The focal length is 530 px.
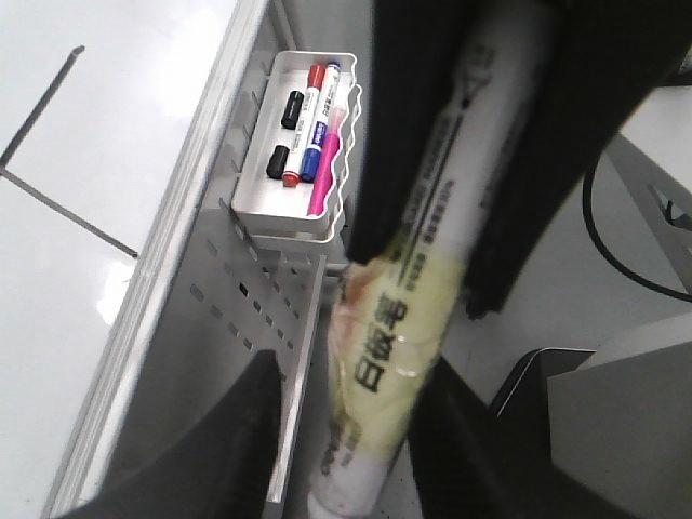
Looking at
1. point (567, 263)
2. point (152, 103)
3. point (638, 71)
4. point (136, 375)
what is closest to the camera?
point (638, 71)

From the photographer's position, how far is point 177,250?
281 millimetres

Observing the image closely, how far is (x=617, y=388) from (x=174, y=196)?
0.607 meters

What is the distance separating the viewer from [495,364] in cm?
112.4

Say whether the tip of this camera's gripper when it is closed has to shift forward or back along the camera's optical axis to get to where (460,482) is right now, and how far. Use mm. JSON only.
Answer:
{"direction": "back", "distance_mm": 27}

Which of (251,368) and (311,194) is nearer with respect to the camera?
(251,368)

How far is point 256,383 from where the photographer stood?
0.096 m

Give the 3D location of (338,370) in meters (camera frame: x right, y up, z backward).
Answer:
(-0.002, -0.027, -0.108)

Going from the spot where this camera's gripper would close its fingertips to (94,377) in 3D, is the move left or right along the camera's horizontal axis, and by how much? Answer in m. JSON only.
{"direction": "left", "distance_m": 0.114}

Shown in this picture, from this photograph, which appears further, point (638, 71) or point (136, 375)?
point (136, 375)

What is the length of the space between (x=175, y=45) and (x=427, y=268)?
290 mm

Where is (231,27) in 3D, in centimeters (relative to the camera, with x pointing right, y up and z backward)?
(-7.6, 13.9, -35.4)

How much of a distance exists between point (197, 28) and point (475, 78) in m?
0.302

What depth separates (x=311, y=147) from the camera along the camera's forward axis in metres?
0.498

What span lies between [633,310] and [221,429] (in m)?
1.243

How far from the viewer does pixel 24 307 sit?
23.7 cm

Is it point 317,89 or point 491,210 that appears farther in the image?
point 317,89

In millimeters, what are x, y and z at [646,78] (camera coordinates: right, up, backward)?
(41, 22, -74)

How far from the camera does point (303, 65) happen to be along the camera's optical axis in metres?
0.558

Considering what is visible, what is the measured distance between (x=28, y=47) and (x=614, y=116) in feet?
0.960

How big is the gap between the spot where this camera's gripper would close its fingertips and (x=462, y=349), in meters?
1.084

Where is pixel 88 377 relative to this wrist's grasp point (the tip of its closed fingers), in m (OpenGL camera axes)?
(-0.116, -0.030, -0.127)

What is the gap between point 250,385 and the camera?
0.308 feet

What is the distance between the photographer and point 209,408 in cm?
8.6

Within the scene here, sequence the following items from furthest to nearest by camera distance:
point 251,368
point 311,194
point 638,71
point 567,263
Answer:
1. point 567,263
2. point 311,194
3. point 251,368
4. point 638,71

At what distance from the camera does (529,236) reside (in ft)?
0.280
